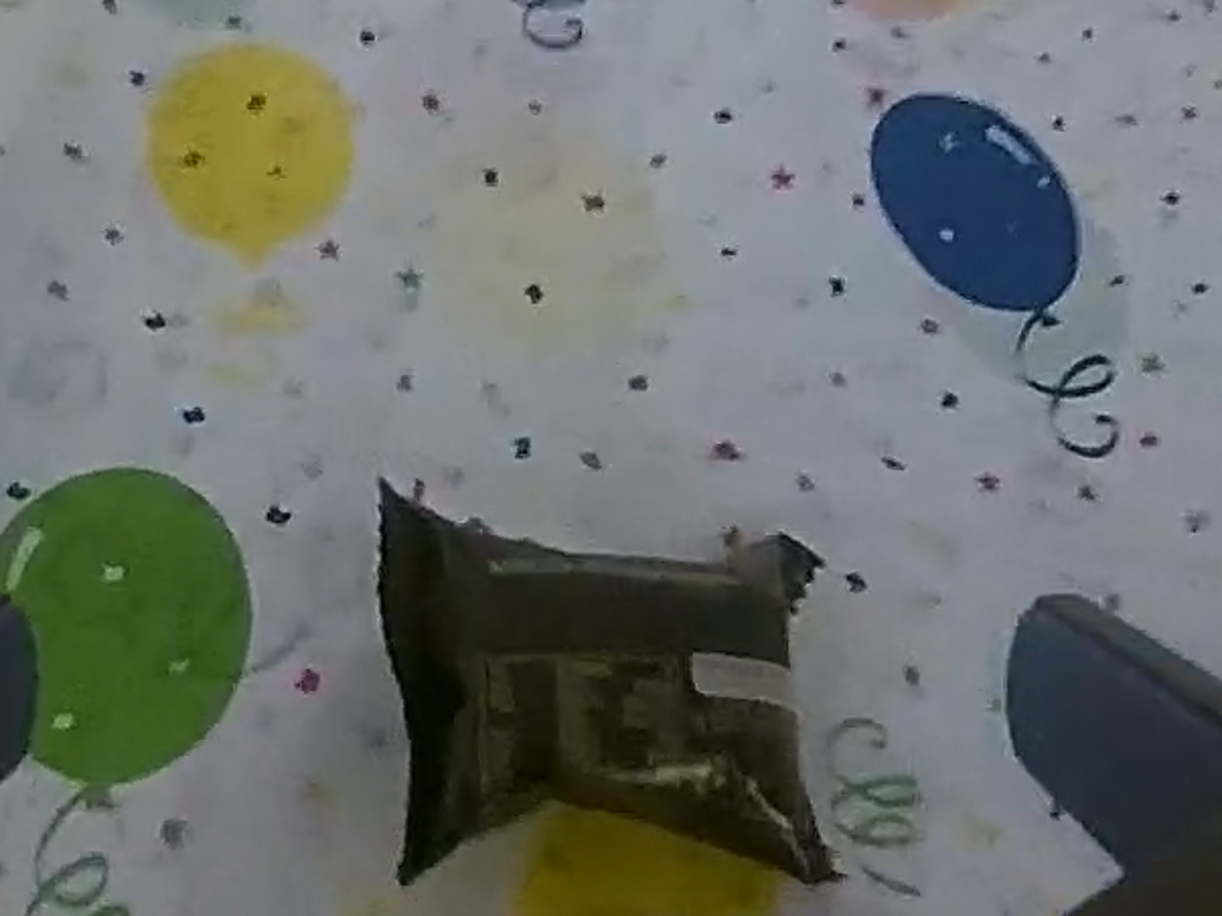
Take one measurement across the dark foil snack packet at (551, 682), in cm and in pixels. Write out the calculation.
Actual size ~ 5.5 cm
Edges: (395, 681), (792, 685)
Size in the image = sqrt((792 - 395)**2 + (685 - 681)**2) = 397 px
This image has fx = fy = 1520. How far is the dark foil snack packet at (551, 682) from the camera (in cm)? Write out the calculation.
Distance = focal length * actual size / size in the image = 1520 * 5.5 / 397 = 21.1 cm
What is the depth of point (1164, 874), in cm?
7.3
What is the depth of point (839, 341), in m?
0.269
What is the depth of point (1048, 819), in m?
0.222
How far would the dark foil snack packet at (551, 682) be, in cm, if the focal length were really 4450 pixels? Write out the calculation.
Distance = focal length * actual size / size in the image = 4450 * 5.5 / 397 = 61.6 cm
